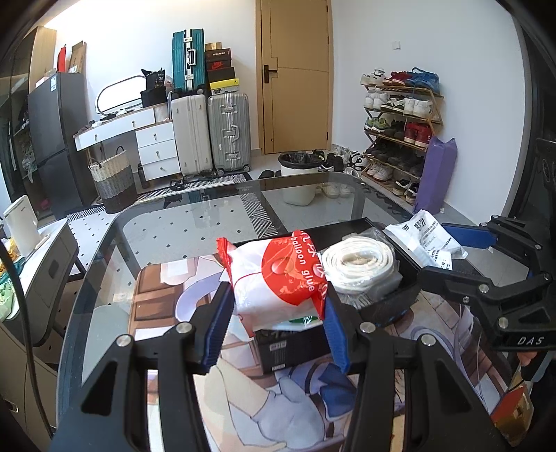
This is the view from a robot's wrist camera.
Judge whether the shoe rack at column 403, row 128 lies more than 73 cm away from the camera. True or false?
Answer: true
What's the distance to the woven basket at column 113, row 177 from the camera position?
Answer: 122.4 cm
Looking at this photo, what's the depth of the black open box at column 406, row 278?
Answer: 19.5 cm
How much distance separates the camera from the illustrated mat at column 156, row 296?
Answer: 24.2 cm
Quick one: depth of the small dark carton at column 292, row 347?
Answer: 14.4 cm
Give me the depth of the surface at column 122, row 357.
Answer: 5.1 cm
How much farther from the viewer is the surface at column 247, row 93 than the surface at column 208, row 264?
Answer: 158.1 cm
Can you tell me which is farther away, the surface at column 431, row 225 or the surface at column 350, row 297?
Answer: the surface at column 350, row 297
